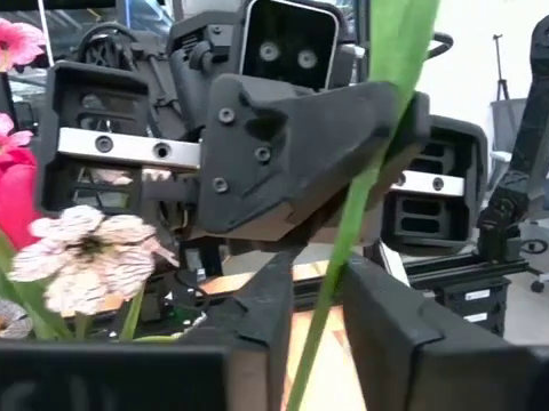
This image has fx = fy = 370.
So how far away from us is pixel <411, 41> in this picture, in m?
about 0.079 m
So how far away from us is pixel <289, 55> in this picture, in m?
about 0.167 m
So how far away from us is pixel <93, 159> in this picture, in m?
about 0.133 m
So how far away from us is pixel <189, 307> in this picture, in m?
about 0.591 m
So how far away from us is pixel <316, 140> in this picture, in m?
about 0.100 m
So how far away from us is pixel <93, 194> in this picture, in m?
about 0.140 m
